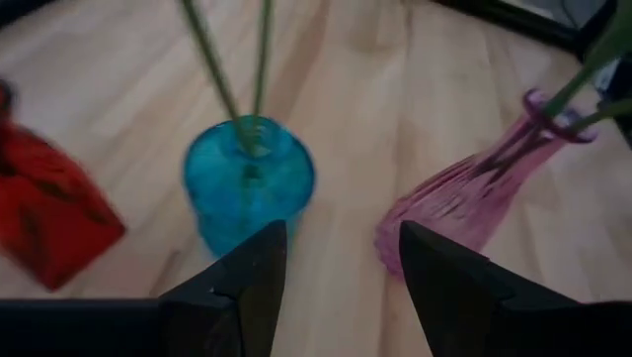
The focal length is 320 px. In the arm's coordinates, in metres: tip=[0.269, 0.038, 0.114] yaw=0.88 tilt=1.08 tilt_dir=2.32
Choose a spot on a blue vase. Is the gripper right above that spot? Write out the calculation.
Blue vase: pixel (250, 188)
Going straight down, the gripper lands at: (289, 337)
Offset right in the image ≈ -0.036 m
Offset up in the image ≈ 0.045 m
Image right, in the arm's axes = (cos(yaw), sin(yaw)) = (cos(0.88), sin(0.88)) = (0.637, 0.771)
Image up, in the arm's axes = (-sin(yaw), cos(yaw)) = (-0.771, 0.637)
Move = offset right × image right + offset up × image up = -0.036 × (0.637, 0.771) + 0.045 × (-0.771, 0.637) = (-0.058, 0.001) m
Goal = tip + move = (0.269, 0.038) + (-0.058, 0.001) = (0.211, 0.039) m
Distance to move = √((-0.058)² + 0.001²) = 0.058 m
Lined up (within 0.02 m)? 0.058 ≥ 0.02, so no
